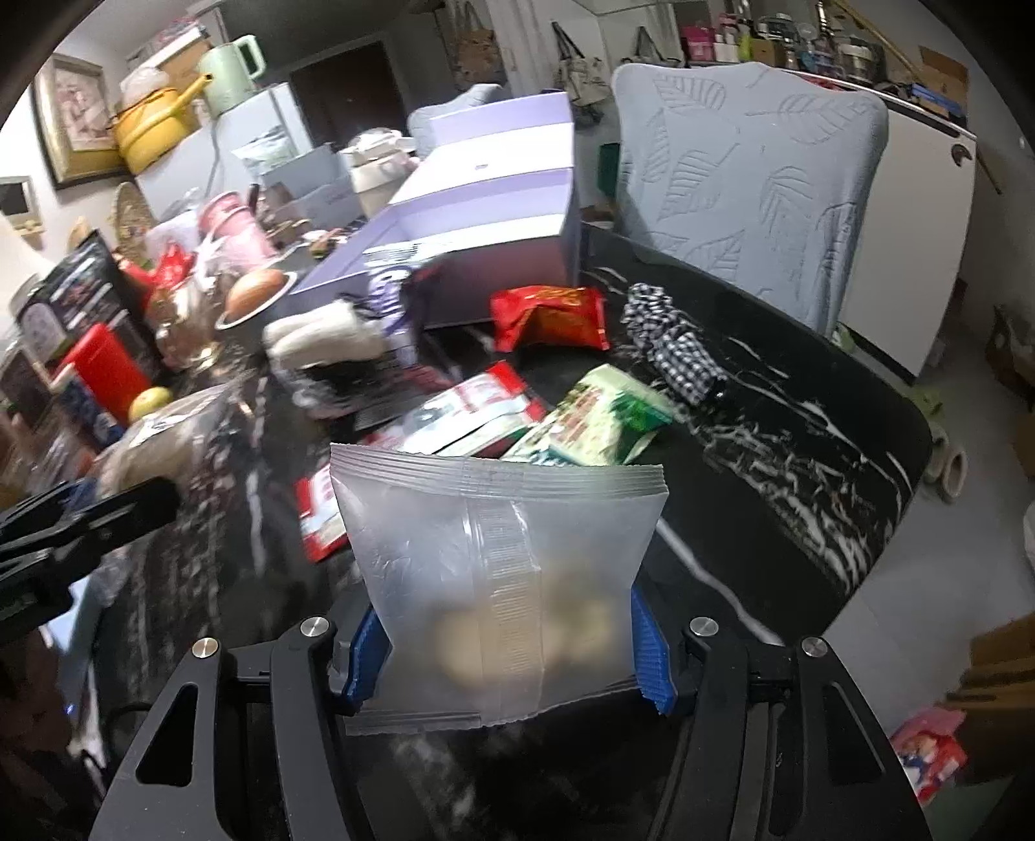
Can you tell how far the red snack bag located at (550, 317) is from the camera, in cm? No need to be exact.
Around 22 cm.

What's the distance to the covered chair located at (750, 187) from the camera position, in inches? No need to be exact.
Around 14 in.

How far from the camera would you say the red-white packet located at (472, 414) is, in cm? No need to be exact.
Around 20 cm.

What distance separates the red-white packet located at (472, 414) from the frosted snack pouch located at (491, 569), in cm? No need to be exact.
Around 12 cm.

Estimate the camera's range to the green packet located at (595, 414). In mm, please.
Around 177 mm.

